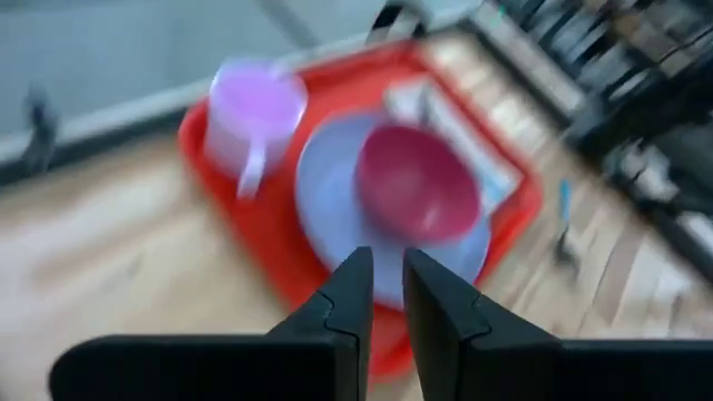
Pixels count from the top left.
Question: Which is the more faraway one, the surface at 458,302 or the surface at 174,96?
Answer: The surface at 174,96.

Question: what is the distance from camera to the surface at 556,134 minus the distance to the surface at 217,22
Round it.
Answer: About -102 centimetres.

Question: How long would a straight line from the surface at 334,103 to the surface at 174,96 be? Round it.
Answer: About 21 centimetres.

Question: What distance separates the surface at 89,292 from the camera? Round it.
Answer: About 29 centimetres.

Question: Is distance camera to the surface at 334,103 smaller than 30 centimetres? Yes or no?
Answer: No.

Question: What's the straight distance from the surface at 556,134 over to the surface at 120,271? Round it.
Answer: About 76 centimetres.

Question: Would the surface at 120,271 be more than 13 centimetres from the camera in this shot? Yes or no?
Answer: Yes.

